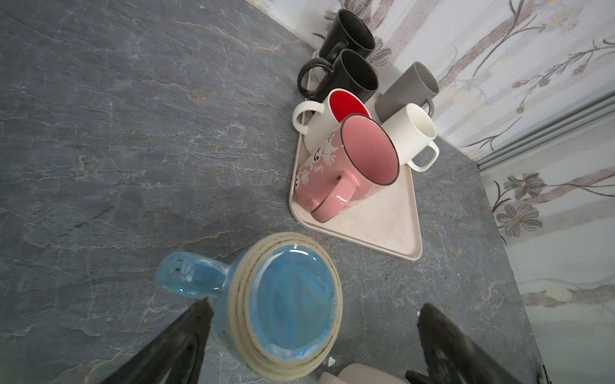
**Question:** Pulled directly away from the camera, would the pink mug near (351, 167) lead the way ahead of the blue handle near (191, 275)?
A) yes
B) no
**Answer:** A

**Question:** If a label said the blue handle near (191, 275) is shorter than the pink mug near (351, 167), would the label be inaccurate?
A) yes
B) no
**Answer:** B

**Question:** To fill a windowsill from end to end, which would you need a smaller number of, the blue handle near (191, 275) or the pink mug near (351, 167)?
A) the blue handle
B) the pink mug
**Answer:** B

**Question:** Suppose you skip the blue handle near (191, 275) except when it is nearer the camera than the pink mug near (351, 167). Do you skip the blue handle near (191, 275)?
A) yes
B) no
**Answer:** B

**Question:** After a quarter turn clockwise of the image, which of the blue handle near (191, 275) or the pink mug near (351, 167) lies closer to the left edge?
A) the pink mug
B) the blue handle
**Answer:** B

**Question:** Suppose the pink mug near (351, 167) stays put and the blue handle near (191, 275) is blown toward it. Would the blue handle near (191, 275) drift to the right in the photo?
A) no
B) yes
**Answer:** B

